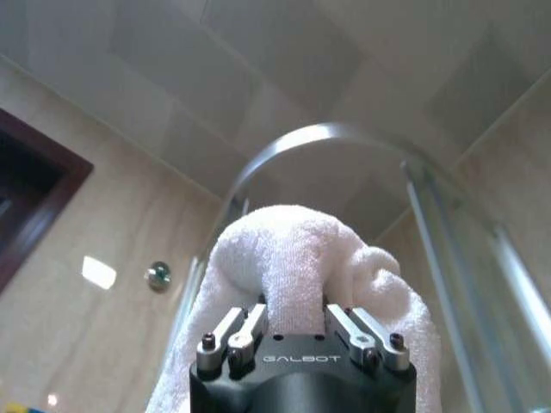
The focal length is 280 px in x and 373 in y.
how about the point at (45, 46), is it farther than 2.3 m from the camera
no

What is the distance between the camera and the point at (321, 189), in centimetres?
142.4 cm

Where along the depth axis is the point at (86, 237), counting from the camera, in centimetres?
109.1 cm

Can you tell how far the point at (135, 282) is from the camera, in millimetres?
1106 mm

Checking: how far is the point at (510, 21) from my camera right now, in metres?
1.001 m

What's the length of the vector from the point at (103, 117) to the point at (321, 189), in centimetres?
113.0 cm

